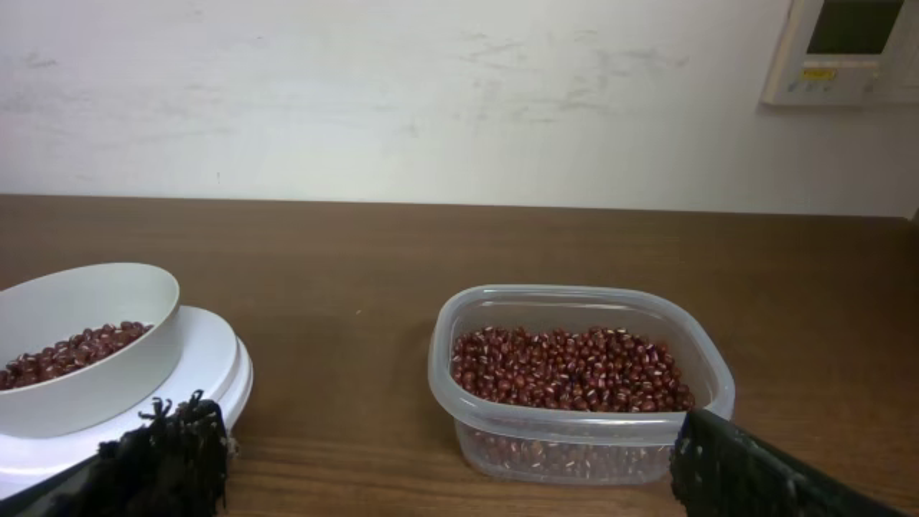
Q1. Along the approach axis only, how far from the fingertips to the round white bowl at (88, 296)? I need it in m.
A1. 0.200 m.

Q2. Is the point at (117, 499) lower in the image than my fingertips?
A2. Yes.

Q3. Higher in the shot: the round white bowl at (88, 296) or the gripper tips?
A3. The round white bowl at (88, 296).

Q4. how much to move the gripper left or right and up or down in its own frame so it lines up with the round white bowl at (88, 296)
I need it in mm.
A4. 250 mm to the left, then 83 mm down.

